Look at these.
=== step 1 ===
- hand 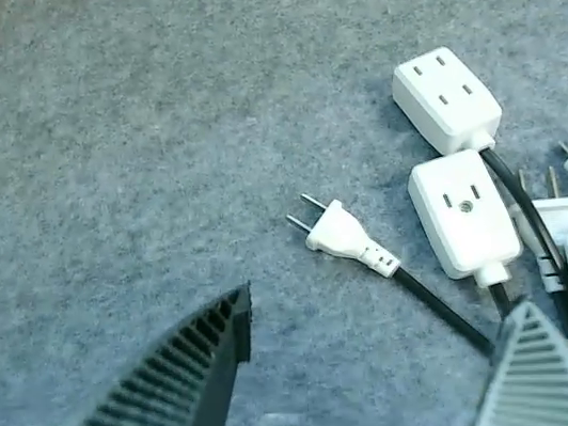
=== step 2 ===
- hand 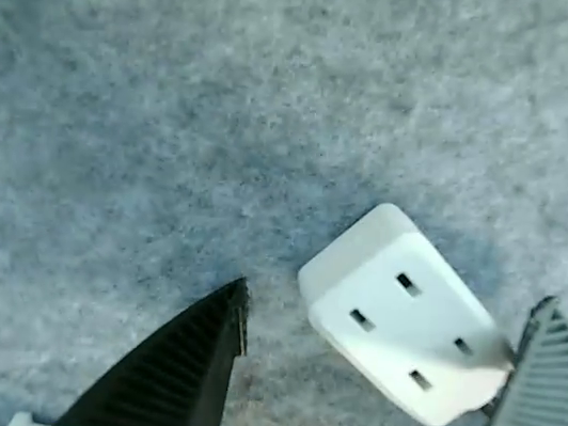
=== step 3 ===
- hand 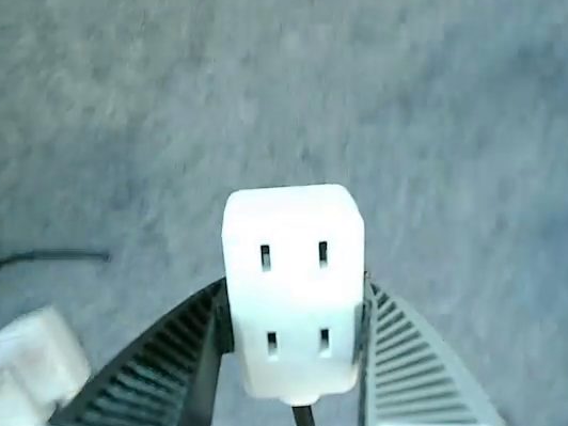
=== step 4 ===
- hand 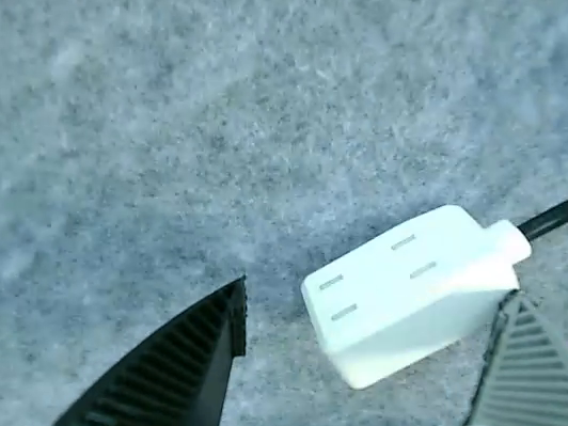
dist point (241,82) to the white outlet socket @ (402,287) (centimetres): 6.7
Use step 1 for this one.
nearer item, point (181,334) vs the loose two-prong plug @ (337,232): point (181,334)
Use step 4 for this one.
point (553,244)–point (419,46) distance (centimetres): 6.6
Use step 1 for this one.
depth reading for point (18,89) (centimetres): 28.9
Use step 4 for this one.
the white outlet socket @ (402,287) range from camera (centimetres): 12.2
